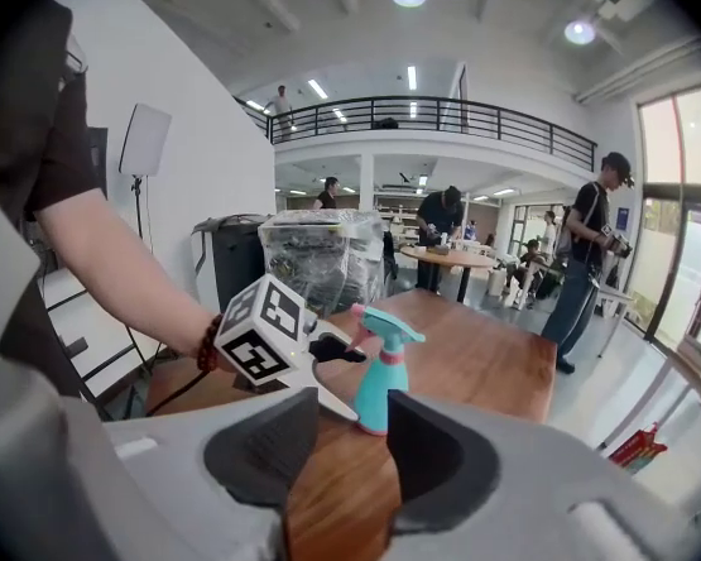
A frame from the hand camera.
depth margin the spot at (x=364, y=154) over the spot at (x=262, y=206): 1.08 meters
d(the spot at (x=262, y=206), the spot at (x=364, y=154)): 2.21 meters
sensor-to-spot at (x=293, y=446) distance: 0.07 meters
